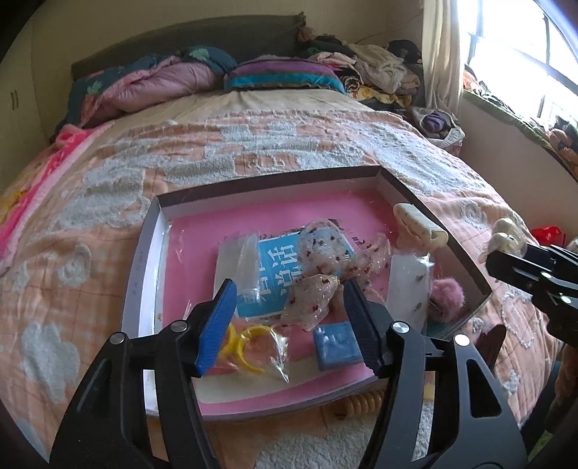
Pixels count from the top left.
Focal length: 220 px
Measured from the camera, the surface at column 293, row 158 is 36.9 centimeters away.
The actual distance between the surface at column 288, row 374 and the surface at column 212, row 256 is close to 13.2 centimeters.
Between the surface at column 247, row 397 and the surface at column 293, row 158, the distance is 34.7 centimeters.
The distance between the lens and the surface at column 288, row 374 is 13.3 centimeters.
The range from the camera to the surface at column 247, row 397 is 11.9 centimeters.
The surface at column 241, row 333 lies at roughly 14.2 centimeters from the camera.
The surface at column 417, row 125 appears at a camera distance of 117.5 centimeters.
Of the surface at column 379, row 54 and the surface at column 212, row 256, the more distant from the viewpoint is the surface at column 379, row 54.
